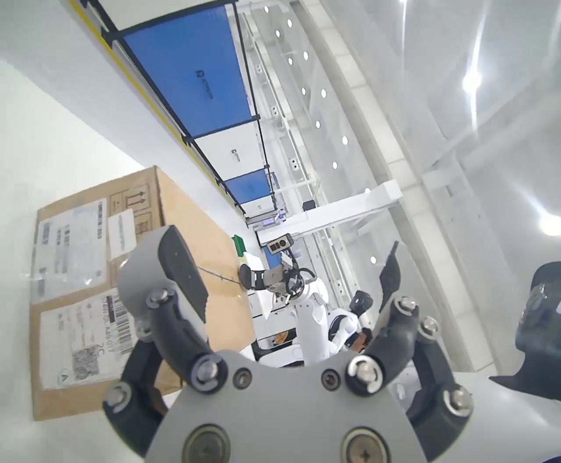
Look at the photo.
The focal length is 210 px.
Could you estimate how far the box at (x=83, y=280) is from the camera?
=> Approximately 0.20 m.
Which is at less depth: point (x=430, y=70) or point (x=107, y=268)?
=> Point (x=107, y=268) is nearer the lens.
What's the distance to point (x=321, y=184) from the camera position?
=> Roughly 6.93 m from the viewpoint.
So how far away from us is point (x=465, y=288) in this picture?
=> That's 4.44 m.
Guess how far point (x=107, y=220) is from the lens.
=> That's 0.22 m.
